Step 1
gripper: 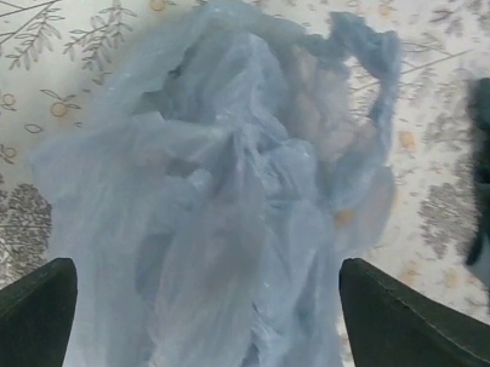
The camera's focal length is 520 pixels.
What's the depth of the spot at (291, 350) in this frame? about 20 cm
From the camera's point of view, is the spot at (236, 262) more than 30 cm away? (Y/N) N
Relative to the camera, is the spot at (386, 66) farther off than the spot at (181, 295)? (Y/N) Y
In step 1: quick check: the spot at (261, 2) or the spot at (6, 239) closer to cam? the spot at (6, 239)
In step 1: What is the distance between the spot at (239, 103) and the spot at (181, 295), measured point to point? about 9 cm
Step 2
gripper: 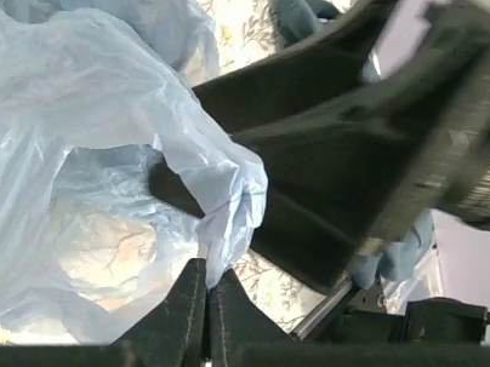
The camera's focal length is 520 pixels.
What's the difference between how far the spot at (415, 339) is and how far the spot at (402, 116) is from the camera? about 31 cm
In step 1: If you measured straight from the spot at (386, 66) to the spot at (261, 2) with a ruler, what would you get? about 13 cm
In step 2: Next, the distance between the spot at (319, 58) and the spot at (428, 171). about 10 cm
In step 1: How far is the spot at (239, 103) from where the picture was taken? about 22 cm
